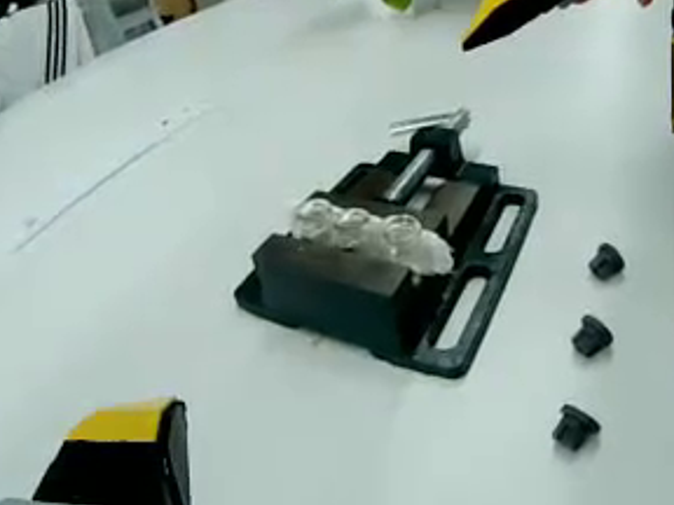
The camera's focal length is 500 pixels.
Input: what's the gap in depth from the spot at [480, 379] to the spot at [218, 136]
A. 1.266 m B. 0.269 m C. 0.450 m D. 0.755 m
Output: B.
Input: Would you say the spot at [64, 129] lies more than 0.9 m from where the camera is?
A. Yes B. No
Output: B.
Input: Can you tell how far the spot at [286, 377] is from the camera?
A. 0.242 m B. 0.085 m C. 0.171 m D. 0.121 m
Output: A.
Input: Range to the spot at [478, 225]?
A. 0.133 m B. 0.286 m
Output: B.
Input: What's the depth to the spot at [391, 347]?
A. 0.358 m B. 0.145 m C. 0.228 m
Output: C.
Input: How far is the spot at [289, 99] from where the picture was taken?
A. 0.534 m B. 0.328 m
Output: A.
